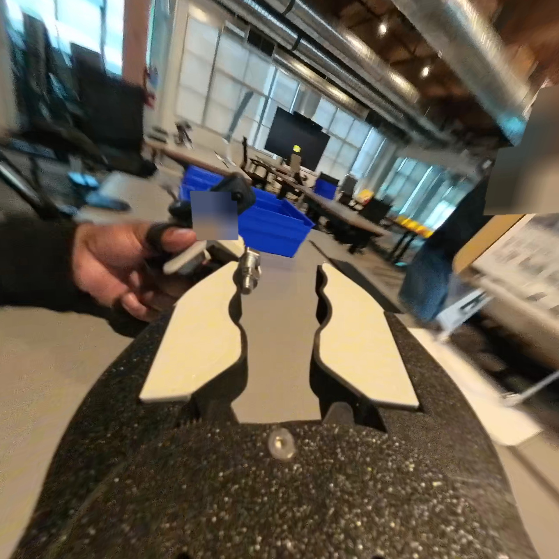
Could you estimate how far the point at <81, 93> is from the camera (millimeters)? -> 1774 millimeters.
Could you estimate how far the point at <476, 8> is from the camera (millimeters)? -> 2234 millimeters.
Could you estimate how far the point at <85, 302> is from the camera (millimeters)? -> 254 millimeters.
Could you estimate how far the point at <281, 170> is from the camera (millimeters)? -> 4344 millimeters.
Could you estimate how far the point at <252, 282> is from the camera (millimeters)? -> 160 millimeters.
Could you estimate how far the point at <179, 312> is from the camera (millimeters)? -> 87 millimeters.
